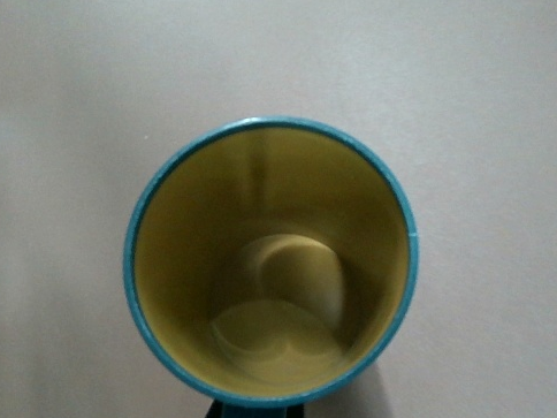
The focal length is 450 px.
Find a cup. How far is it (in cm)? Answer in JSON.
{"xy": [271, 253], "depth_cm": 20.6}
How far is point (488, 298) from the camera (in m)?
0.21
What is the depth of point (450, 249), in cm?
22.3
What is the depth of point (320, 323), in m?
0.20
